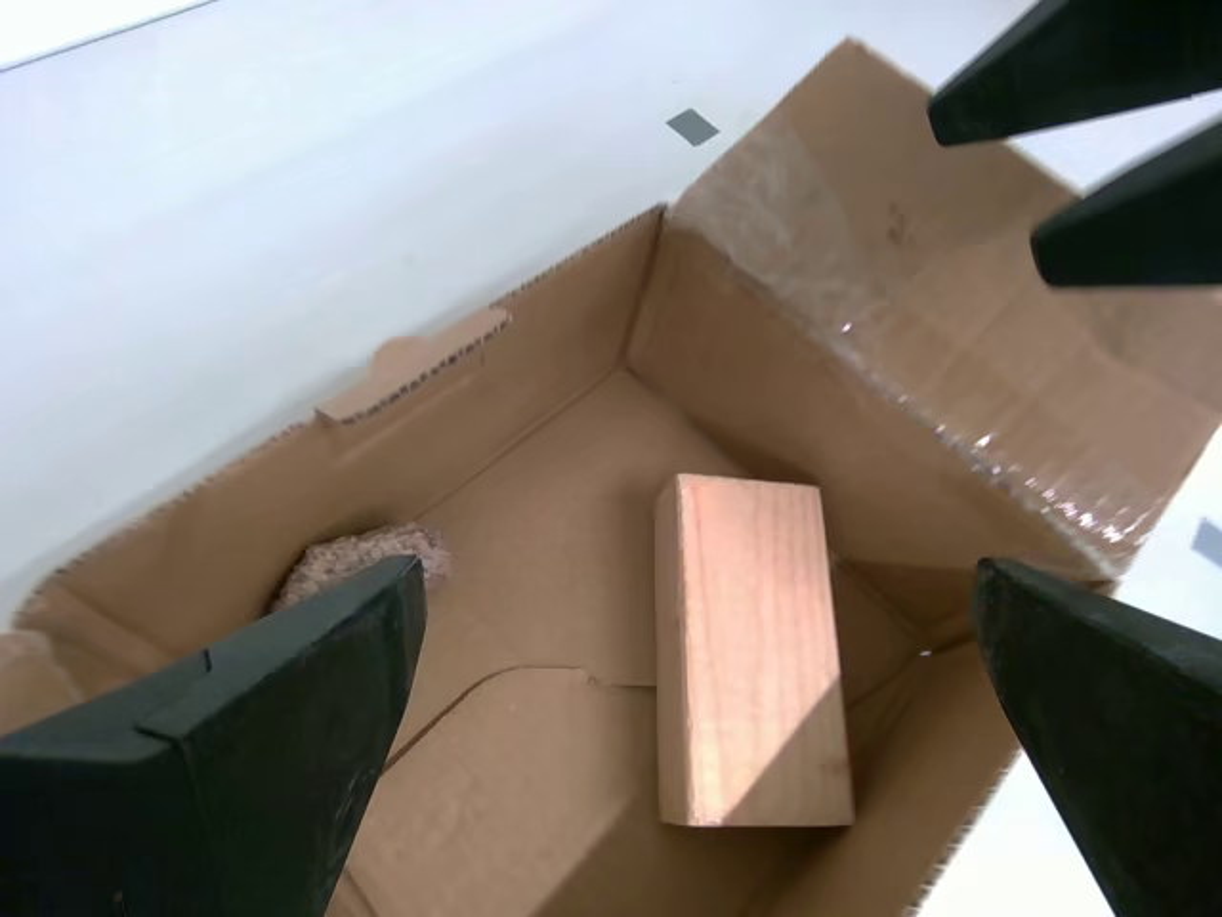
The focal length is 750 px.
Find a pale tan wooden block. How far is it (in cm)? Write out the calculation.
Position in the image: (753, 746)
Edges: (749, 482), (756, 824)
Apparent size = sqrt((756 - 749)^2 + (824 - 482)^2) = 342 px
Physical size: about 12.2 cm
Depth = focal length * physical size / apparent size = 750 * 12.2 / 342 = 26.8 cm
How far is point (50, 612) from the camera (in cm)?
18.3
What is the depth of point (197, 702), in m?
0.062
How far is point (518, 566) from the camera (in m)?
0.310
